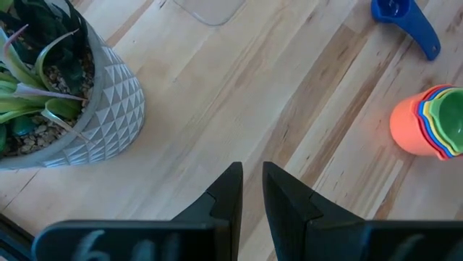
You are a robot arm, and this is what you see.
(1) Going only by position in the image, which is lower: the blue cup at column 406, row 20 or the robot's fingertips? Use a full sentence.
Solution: The robot's fingertips are lower in the image.
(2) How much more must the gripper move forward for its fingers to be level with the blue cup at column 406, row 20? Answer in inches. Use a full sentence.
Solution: Counting only the direction the gripper points, the blue cup at column 406, row 20 is ahead of the jaw tips by 10.1 in.
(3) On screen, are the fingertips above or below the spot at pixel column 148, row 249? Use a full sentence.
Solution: In the photo, the fingertips are above the spot at pixel column 148, row 249.
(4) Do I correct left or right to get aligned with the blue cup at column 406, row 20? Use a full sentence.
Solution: To line up with the blue cup at column 406, row 20, the gripper must shift right.
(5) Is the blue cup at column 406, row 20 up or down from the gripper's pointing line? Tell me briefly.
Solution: Move up.
